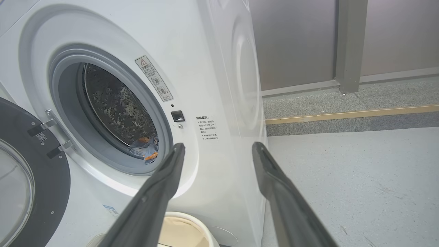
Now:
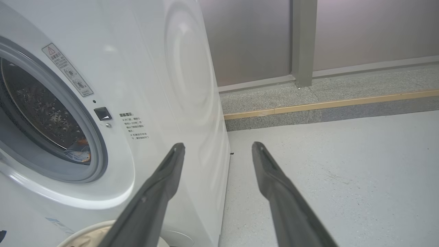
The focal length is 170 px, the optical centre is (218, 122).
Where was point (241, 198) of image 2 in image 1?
hidden
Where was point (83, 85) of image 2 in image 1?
[165, 92]
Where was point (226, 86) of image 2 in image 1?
[263, 91]
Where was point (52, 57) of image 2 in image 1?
[142, 67]
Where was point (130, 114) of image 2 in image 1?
[206, 117]
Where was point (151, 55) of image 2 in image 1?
[224, 65]
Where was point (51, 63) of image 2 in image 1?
[141, 72]
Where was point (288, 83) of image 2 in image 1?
[331, 89]
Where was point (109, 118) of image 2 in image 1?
[183, 120]
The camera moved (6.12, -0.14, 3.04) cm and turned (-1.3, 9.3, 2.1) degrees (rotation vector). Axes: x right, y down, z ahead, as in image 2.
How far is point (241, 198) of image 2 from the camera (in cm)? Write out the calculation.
Same point in image 1: hidden, so can't triangulate
Depth by eye: about 63.9 cm
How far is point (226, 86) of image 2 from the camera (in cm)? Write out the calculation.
Same point in image 1: (263, 91)
Lens distortion: small
Corrected for the turn = (263, 91) rotated by (1.3, -9.3, -2.1) degrees = (233, 87)
Disparity in x = 233 - 226 = 7 px, too small to triangulate
Depth by eye: about 120.3 cm
